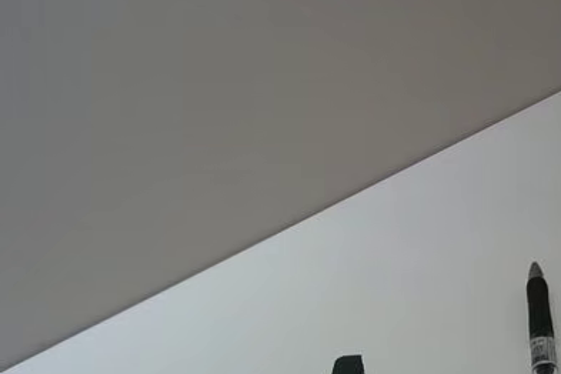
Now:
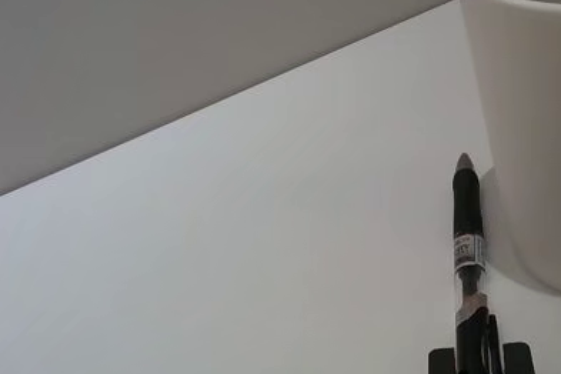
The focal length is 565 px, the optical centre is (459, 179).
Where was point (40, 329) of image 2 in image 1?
out of view
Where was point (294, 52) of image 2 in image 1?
[399, 156]
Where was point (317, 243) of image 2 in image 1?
[446, 329]
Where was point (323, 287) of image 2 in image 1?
[457, 367]
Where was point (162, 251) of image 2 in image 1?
[320, 333]
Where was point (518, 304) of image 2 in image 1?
out of view
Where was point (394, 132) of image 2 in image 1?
[494, 232]
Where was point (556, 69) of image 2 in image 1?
out of view
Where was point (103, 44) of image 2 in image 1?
[260, 158]
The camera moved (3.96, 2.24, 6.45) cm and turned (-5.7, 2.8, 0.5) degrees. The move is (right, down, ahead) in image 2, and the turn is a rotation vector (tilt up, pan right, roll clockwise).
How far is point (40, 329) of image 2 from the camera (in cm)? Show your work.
In image 1: out of view, so can't triangulate
Depth: about 21.3 cm
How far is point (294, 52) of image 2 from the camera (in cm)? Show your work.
In image 1: (399, 156)
Lens distortion: small
Corrected for the turn = (399, 156) rotated by (5.7, -2.8, -0.5) degrees = (370, 100)
Disparity in x = 370 - 294 = 76 px
Pixels from centre = 370 - 459 = -89 px
Depth = (focal length * move right - pixels from centre * move ahead) / disparity = (565 * 3.96 - (-89) * 6.45) / 76 = (2237.4 - (-574.05)) / 76 = 2811.45 / 76 = 37.0 cm
